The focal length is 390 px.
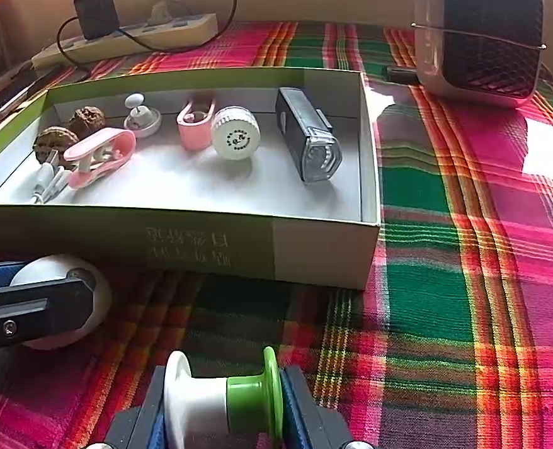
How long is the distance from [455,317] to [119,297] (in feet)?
0.462

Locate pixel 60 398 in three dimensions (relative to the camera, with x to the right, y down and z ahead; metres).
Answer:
(-0.080, 0.064, 0.118)

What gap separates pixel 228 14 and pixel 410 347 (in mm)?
518

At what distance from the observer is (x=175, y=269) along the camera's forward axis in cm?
16.1

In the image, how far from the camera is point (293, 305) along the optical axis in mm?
148

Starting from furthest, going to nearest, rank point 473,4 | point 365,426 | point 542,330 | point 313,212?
point 473,4 > point 313,212 > point 542,330 > point 365,426

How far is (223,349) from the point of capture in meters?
0.134

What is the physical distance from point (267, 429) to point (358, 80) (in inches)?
8.33

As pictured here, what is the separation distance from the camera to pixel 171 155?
23.0cm

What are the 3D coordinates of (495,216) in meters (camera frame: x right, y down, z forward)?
(0.120, -0.008, 0.188)

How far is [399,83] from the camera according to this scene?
31.7 centimetres

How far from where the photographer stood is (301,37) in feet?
1.402

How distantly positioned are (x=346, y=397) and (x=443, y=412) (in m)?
0.036

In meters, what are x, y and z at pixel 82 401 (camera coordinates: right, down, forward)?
(-0.070, 0.063, 0.117)

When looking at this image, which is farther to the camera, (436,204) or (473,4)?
(473,4)

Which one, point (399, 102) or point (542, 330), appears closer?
point (542, 330)

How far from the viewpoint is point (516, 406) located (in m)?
0.112

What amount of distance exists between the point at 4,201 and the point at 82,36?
373mm

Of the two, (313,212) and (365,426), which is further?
(313,212)

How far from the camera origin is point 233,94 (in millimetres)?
255

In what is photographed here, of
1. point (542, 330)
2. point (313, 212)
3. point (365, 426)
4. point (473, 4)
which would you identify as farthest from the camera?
point (473, 4)

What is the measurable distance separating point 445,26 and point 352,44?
0.577 ft

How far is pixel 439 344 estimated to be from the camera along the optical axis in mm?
133
